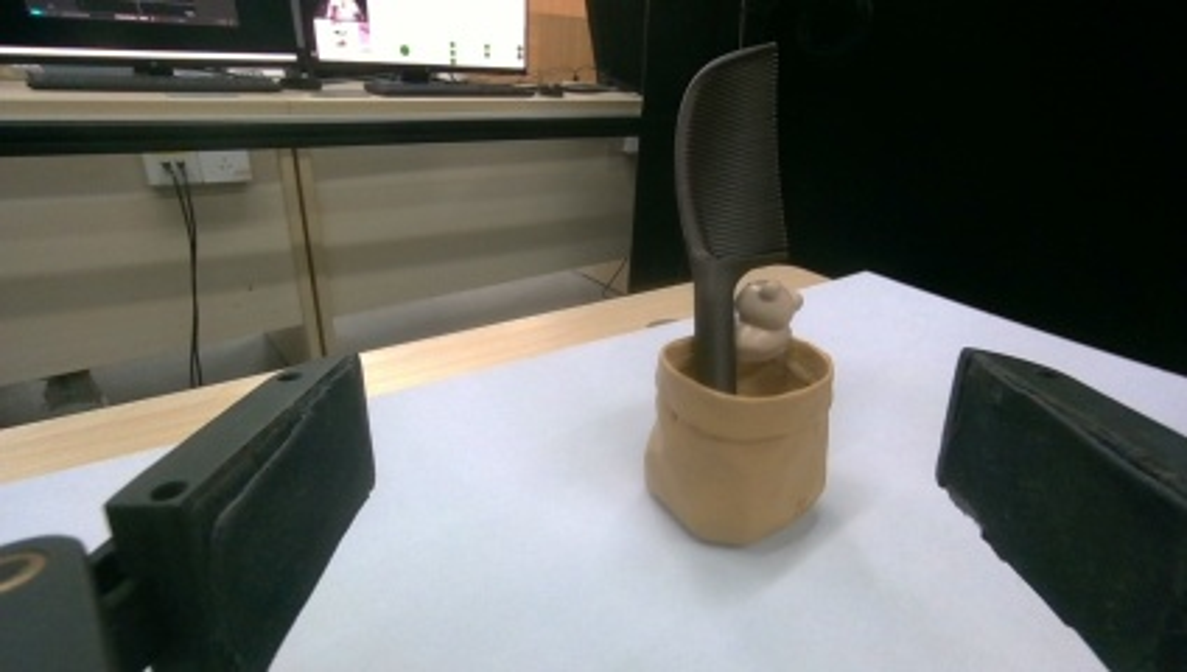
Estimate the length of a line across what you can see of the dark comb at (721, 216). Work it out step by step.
True size ≈ 4.6 cm
Opposite edges: (682, 218), (783, 214)
Size in pixels = √((783 − 682)² + (218 − 214)²) = 101 px
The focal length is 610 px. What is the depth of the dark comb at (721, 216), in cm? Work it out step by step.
Distance = focal length × true size ÷ size in pixels = 610 × 4.6 ÷ 101 = 27.8 cm
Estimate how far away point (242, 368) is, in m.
1.580
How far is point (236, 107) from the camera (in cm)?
109.9
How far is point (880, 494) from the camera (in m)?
0.305
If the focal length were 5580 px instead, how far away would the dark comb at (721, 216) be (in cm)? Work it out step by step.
Distance = focal length × true size ÷ size in pixels = 5580 × 4.6 ÷ 101 = 254.1 cm
